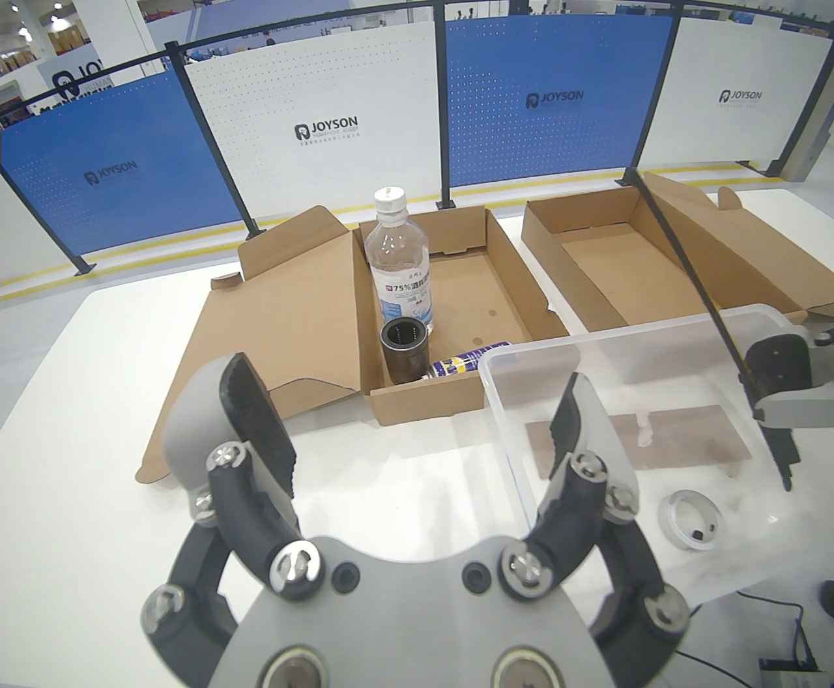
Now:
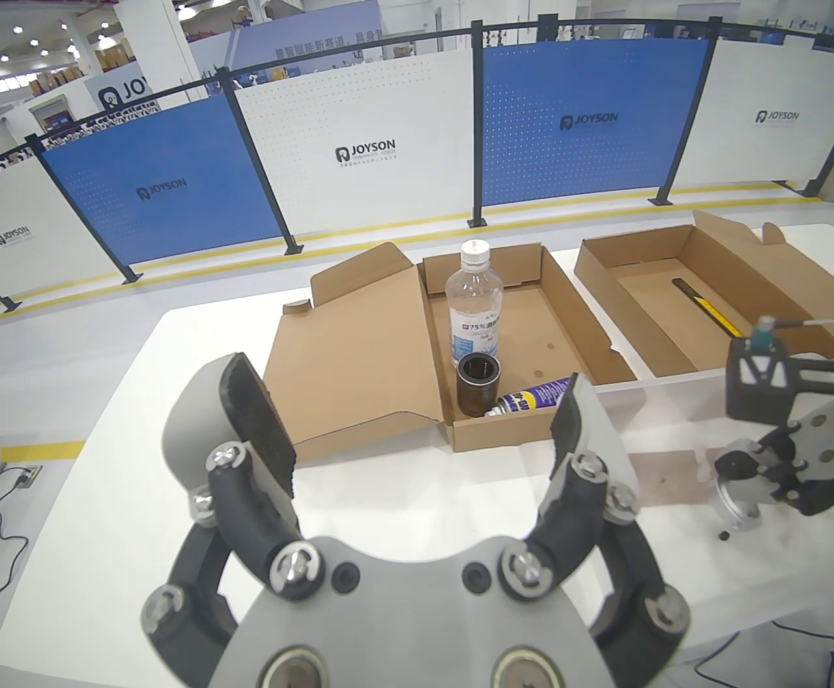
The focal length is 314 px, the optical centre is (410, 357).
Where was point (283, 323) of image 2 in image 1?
[210, 298]
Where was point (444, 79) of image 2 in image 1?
[405, 53]
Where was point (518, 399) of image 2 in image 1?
[448, 365]
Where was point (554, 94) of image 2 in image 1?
[519, 71]
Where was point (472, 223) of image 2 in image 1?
[440, 205]
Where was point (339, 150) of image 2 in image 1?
[298, 127]
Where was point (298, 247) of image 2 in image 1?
[260, 232]
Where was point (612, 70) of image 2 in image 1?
[576, 46]
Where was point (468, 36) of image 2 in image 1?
[430, 9]
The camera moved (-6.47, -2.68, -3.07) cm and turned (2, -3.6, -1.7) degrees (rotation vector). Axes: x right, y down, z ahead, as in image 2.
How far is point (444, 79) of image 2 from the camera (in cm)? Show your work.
In image 1: (405, 53)
Lens distortion: too large to triangulate
Estimated depth: about 178.3 cm
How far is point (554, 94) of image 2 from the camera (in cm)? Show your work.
In image 1: (519, 71)
Lens distortion: too large to triangulate
Estimated depth: about 184.4 cm
